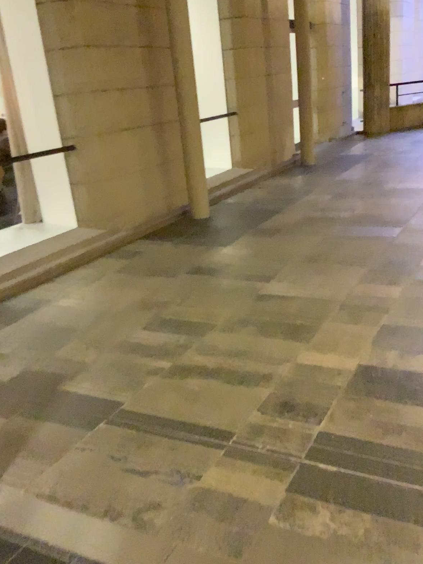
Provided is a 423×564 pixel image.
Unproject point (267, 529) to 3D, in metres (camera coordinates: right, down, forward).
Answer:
(0.18, 0.79, 1.84)

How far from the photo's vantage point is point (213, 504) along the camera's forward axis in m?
1.98

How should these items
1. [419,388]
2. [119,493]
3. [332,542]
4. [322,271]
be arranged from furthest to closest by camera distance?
[322,271] > [419,388] > [119,493] > [332,542]

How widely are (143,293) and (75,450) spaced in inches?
73.1

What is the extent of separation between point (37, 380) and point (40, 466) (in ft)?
2.61

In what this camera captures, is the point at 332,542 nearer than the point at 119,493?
Yes

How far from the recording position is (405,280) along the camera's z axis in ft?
12.6

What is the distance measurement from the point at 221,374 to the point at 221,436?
519 millimetres

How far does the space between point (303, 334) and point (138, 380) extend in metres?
0.95

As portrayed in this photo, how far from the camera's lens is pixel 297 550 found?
1739mm

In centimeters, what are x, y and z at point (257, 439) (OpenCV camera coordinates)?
(18, 63, 231)

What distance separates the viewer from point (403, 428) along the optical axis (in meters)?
2.28

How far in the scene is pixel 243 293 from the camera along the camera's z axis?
391 centimetres

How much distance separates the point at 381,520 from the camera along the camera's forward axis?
182cm

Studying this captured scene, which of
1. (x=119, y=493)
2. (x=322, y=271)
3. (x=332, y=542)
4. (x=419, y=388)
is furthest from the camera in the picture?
(x=322, y=271)

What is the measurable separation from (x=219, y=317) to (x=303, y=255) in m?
1.30

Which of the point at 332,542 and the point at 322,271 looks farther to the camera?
the point at 322,271

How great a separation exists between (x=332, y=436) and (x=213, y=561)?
0.76 meters

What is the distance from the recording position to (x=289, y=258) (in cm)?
454

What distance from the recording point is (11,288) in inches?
178

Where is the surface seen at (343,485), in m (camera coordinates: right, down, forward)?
(0.46, 0.71, 2.00)

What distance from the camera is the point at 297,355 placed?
2.96 metres
